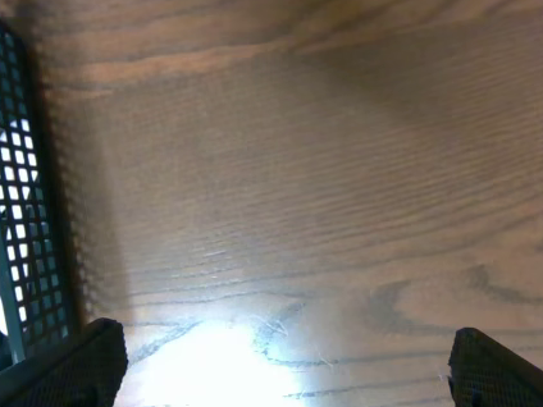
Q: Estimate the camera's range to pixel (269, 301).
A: Roughly 309 mm.
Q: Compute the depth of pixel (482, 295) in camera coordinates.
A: That's 301 mm.
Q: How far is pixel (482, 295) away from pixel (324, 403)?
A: That's roughly 142 mm.
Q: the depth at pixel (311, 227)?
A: 307 mm from the camera.
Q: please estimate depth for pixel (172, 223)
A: Estimated at 312 mm.
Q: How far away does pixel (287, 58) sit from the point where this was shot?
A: Estimated at 307 mm.
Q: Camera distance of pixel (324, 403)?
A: About 308 mm from the camera.
